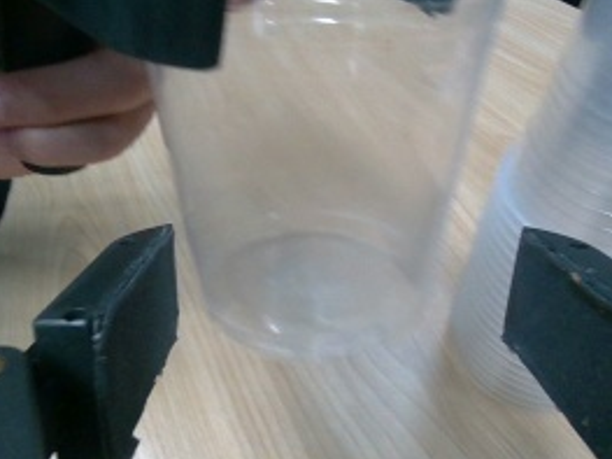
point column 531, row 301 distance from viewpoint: 0.093 meters.
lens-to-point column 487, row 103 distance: 0.374 meters.
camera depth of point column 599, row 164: 0.139 meters.
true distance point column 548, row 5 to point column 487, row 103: 0.197 meters.
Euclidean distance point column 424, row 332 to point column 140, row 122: 0.156 meters.
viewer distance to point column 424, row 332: 0.239 meters.
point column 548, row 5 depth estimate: 0.492 meters.
